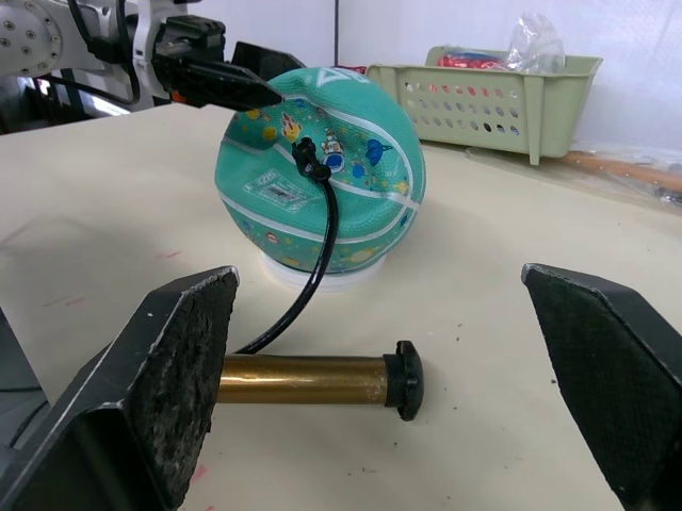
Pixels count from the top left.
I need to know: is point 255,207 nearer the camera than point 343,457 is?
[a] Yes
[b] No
b
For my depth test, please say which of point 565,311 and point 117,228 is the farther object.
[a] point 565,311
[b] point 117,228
b
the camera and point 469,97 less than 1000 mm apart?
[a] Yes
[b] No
a
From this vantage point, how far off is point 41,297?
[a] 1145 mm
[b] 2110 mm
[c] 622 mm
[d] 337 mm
d
